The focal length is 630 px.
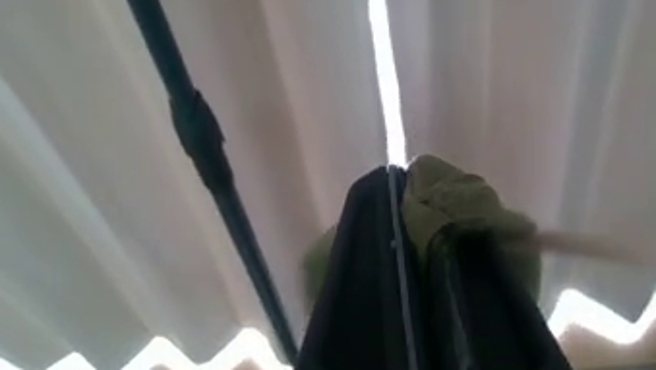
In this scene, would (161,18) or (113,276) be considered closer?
(161,18)

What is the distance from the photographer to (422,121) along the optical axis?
2.365 ft

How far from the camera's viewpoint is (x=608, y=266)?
1024 mm

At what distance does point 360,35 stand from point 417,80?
80mm

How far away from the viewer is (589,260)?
1.013 meters

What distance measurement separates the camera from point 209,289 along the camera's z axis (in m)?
1.072

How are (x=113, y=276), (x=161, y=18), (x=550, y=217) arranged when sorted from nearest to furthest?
(x=161, y=18), (x=550, y=217), (x=113, y=276)

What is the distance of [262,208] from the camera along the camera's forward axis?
2.901 feet

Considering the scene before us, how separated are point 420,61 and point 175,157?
1.140 feet

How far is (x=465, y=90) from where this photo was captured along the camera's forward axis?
2.408 ft

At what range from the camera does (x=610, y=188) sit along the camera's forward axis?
0.871m

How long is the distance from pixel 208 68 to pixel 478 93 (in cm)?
31.2

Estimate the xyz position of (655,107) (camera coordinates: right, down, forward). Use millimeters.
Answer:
(392, -94, 744)

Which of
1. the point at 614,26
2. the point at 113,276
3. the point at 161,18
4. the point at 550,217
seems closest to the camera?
the point at 161,18

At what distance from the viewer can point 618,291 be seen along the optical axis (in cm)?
106.2

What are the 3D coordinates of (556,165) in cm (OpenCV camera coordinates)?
(28.5, -2.6, 78.1)

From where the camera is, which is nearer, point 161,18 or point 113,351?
point 161,18

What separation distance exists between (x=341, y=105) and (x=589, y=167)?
1.148 feet

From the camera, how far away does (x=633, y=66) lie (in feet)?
2.344

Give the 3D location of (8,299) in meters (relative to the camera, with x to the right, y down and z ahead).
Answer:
(-0.523, 0.187, 1.044)

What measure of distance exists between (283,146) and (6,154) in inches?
14.07

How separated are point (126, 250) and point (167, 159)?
0.182 meters

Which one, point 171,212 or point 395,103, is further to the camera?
point 171,212
